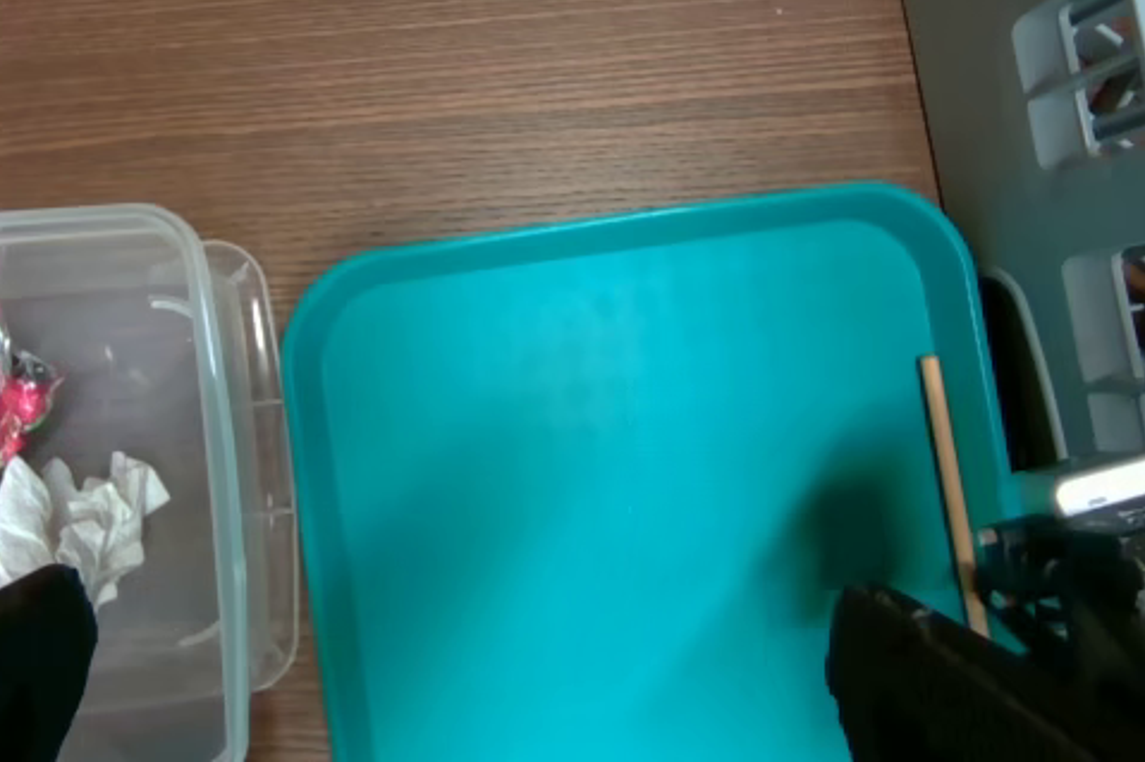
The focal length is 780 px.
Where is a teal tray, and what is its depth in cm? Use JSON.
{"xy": [613, 450], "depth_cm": 34.1}
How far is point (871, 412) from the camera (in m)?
0.346
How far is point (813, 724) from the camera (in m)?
0.337
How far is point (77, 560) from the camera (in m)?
0.293
